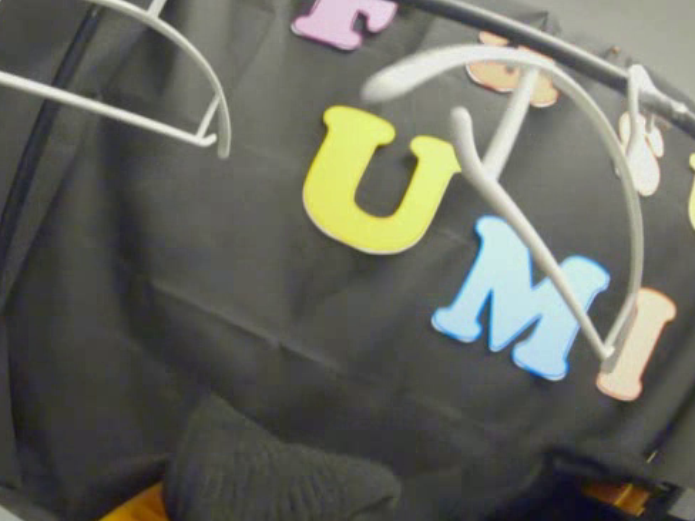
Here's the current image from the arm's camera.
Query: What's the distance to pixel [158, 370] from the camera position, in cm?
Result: ~87.0 centimetres.
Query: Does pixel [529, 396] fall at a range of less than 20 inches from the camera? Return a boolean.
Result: False
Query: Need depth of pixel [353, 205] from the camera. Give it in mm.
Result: ~984 millimetres.
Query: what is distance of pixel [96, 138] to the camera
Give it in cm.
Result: ~91.4 centimetres.
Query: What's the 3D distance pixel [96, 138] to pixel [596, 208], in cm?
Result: ~122.3 centimetres.
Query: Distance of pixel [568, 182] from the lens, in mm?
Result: ~1000 millimetres.
